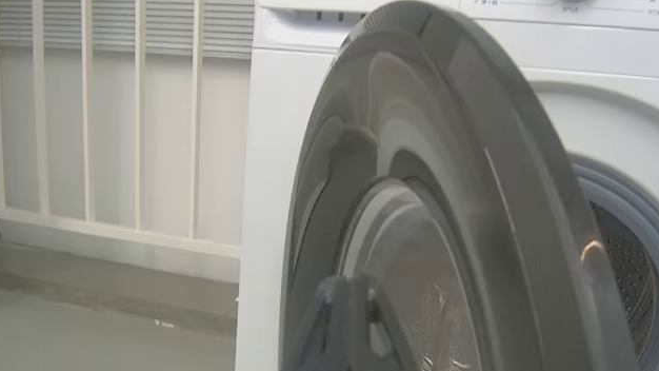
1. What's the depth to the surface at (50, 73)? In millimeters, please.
1574 mm.
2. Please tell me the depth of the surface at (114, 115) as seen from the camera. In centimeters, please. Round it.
154 cm.
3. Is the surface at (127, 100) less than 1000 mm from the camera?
No.
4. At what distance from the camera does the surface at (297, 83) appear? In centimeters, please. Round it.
53 cm.
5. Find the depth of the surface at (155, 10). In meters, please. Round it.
1.46 m.
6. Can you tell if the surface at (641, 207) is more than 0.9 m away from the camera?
No.
